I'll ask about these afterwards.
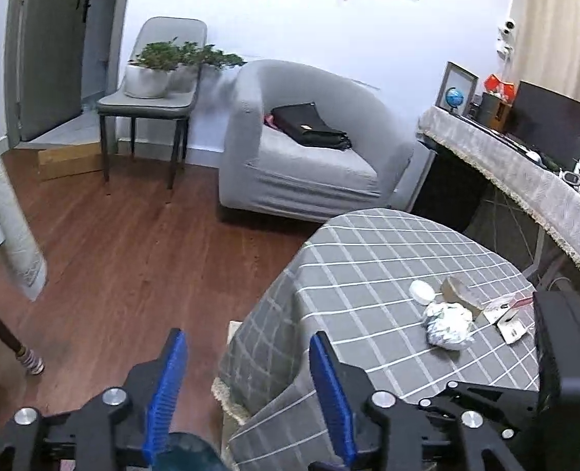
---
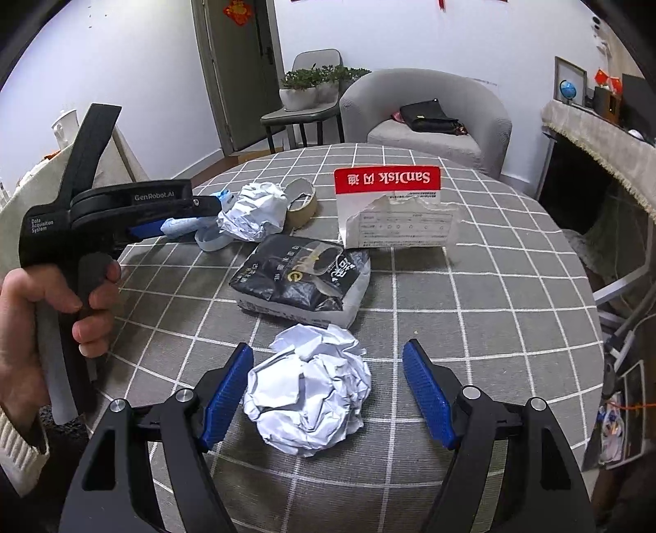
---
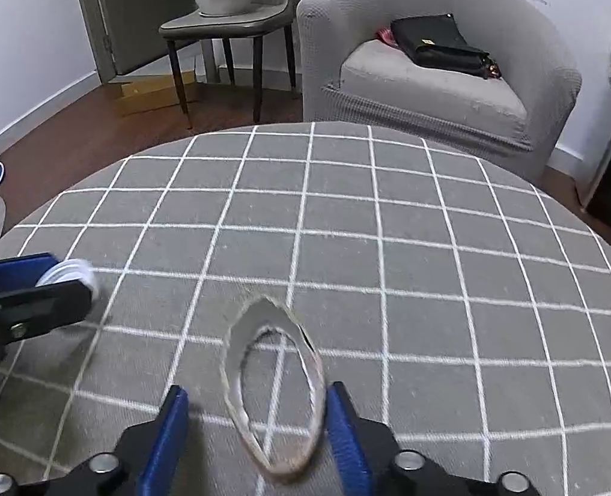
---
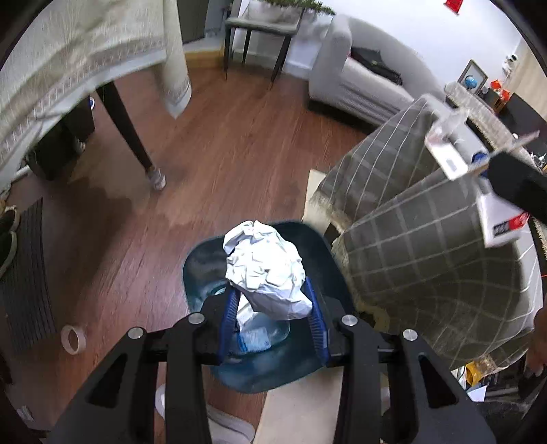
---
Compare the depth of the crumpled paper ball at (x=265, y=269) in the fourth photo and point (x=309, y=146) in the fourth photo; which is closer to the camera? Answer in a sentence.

For the crumpled paper ball at (x=265, y=269) in the fourth photo versus point (x=309, y=146) in the fourth photo, closer to the camera is the crumpled paper ball at (x=265, y=269) in the fourth photo.

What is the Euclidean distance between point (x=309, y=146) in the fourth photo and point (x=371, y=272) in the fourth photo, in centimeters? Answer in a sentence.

Point (x=371, y=272) in the fourth photo lies at a distance from point (x=309, y=146) in the fourth photo of about 78 centimetres.

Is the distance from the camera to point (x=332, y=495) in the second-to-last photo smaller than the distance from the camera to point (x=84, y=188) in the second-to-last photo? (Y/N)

Y

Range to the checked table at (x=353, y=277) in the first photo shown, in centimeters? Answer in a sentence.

Seen from the camera, the checked table at (x=353, y=277) in the first photo shown lies at a depth of 33 centimetres.

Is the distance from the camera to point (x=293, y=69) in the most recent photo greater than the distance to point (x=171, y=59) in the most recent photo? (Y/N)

Y

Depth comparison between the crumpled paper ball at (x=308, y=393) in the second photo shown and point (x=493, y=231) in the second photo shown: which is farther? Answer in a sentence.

Of the pair the crumpled paper ball at (x=308, y=393) in the second photo shown and point (x=493, y=231) in the second photo shown, the one farther out is point (x=493, y=231) in the second photo shown.

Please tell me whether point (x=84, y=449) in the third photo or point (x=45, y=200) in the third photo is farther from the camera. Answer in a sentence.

From the camera's viewpoint, the farther of point (x=84, y=449) in the third photo and point (x=45, y=200) in the third photo is point (x=45, y=200) in the third photo.

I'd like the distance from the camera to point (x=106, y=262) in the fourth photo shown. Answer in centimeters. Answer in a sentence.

The distance between the lens and point (x=106, y=262) in the fourth photo shown is 47 centimetres.

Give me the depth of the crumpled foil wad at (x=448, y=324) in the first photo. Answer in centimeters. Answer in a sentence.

The distance from the camera to the crumpled foil wad at (x=448, y=324) in the first photo is 26 centimetres.

